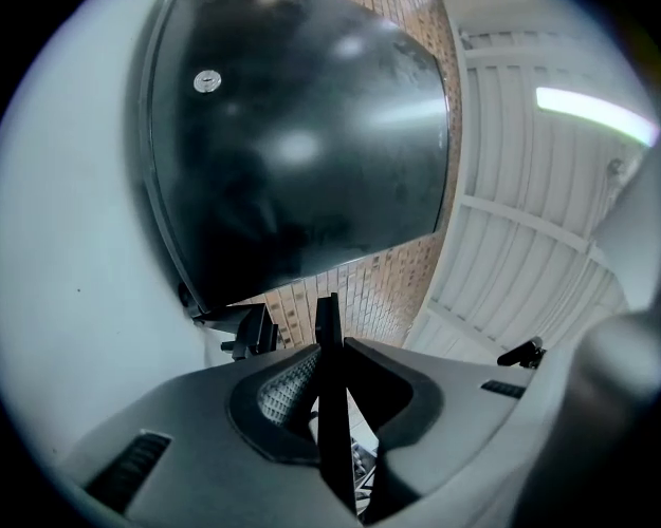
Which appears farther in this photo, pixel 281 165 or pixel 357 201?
pixel 357 201

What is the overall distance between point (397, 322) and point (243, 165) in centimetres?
191.7

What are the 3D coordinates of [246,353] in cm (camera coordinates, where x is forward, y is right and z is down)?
(14.1, -8.6, 9.3)

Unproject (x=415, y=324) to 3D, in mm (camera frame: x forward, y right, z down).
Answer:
(2171, 1283, 923)

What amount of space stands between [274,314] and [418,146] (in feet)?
2.60

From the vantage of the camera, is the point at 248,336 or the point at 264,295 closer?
the point at 248,336

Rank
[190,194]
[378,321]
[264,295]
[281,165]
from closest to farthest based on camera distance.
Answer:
[190,194] < [281,165] < [264,295] < [378,321]

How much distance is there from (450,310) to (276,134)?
2.65 m

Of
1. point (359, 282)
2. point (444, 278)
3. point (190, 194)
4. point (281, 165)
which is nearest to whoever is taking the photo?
point (190, 194)

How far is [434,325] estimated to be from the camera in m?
2.22

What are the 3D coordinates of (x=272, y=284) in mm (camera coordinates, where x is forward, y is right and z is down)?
(178, -68, 24)

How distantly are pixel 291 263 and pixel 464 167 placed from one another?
1.81 metres

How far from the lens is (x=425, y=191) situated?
0.25 metres

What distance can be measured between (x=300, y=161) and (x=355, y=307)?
3.394 ft

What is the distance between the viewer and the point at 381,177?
19.1 centimetres

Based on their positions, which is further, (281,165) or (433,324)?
(433,324)

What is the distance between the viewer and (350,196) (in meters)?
0.18

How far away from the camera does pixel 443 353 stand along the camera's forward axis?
2140mm

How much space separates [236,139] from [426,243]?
1.42 meters

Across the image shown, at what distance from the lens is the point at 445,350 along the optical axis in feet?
6.87

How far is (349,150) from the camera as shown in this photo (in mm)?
153

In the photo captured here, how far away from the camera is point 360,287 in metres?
0.98

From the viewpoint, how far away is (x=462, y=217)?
1492 millimetres
